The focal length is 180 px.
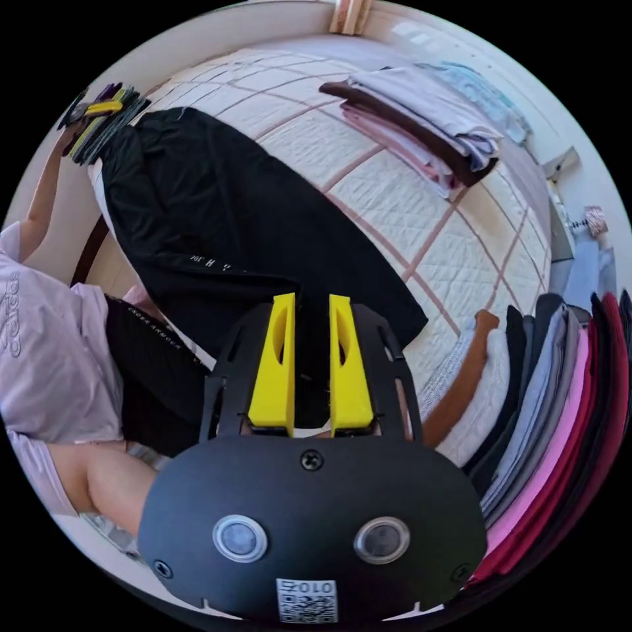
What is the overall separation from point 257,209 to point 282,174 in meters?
0.074

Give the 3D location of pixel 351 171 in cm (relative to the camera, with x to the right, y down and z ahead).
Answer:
(6.0, -25.8, 24.6)

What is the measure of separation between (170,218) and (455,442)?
0.521 meters

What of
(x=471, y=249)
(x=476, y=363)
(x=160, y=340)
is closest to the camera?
(x=476, y=363)

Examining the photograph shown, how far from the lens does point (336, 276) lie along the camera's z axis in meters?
0.247

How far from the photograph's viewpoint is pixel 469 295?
0.881 ft

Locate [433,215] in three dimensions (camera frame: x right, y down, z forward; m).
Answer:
(0.213, -0.195, 0.259)

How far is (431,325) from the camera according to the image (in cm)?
26.5

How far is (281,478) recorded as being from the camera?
1.61 inches

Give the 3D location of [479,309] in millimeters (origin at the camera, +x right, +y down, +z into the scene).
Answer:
(316, -27, 271)

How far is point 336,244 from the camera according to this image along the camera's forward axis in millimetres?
244

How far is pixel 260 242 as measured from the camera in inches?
9.27

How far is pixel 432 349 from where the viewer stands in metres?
0.268

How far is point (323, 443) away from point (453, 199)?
0.454 m

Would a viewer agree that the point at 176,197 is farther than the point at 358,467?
Yes

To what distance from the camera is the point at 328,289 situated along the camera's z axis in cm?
24.6

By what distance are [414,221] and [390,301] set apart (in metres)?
0.151

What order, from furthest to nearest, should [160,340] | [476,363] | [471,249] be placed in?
[160,340], [471,249], [476,363]

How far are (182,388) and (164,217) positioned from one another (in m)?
0.312

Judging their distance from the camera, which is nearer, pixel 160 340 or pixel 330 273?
pixel 330 273

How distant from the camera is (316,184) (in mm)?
243

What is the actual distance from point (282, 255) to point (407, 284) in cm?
19.1
